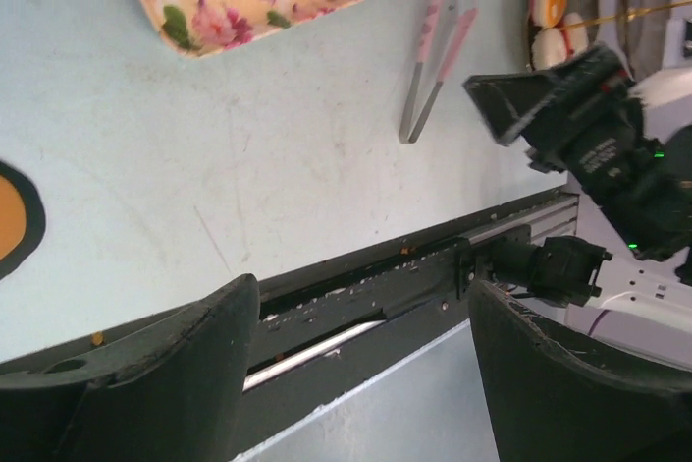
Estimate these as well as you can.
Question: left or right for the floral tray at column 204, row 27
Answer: left

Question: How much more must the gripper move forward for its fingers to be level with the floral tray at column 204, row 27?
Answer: about 8.8 in

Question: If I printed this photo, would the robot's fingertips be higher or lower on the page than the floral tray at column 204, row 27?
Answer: lower

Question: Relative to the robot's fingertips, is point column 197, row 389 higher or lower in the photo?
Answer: lower

